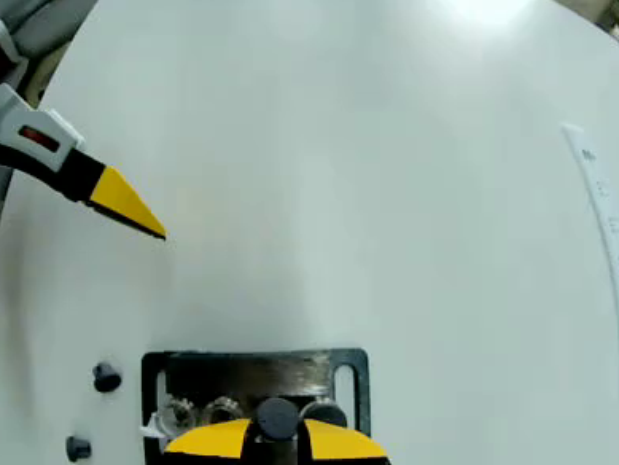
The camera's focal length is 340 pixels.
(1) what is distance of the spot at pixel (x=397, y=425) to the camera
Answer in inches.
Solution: 7.2
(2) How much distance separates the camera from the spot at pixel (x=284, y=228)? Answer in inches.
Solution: 8.8
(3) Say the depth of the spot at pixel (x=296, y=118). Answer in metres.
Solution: 0.259
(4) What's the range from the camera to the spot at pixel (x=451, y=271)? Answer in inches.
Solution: 8.8
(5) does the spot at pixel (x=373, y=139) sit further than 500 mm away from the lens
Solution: nope
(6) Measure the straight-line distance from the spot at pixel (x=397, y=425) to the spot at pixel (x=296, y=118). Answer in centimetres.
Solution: 23.3
